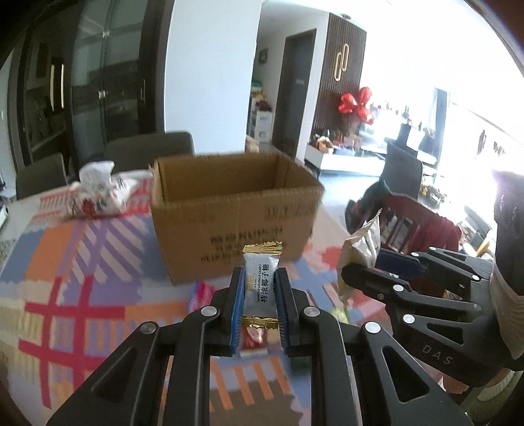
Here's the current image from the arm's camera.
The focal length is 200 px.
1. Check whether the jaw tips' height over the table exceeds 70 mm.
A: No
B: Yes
B
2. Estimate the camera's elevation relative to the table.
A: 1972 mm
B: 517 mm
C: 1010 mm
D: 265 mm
D
